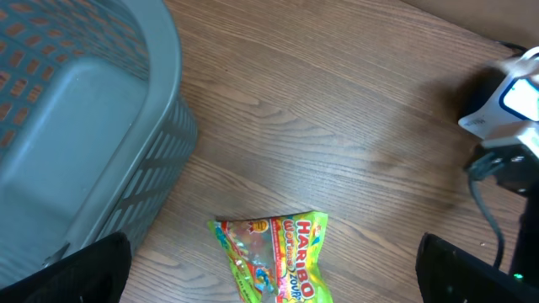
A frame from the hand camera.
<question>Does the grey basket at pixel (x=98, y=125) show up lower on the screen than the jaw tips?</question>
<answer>No</answer>
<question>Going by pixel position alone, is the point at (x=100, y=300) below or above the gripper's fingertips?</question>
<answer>Below</answer>
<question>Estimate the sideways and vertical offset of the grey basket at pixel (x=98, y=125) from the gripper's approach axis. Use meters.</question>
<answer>Left by 0.278 meters and down by 0.079 meters</answer>
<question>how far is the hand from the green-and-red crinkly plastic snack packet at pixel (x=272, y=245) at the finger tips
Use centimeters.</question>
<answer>30.8 centimeters</answer>
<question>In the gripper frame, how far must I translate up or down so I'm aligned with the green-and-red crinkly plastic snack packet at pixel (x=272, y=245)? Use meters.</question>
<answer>Down by 0.216 meters</answer>
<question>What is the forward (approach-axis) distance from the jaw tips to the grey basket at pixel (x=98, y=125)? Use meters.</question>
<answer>0.335 meters</answer>
